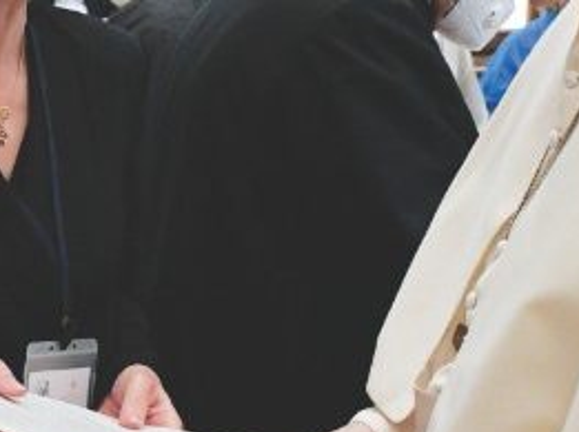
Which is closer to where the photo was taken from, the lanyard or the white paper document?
The white paper document.

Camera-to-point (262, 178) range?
Its depth is about 1.28 m.

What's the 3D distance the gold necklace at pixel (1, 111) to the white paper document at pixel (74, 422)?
Around 0.27 m.

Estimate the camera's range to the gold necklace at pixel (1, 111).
It's about 1.20 m away.

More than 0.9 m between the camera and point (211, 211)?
yes

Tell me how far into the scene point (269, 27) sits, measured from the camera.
Depth: 1.26 m.

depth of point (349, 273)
Roughly 1.28 m.

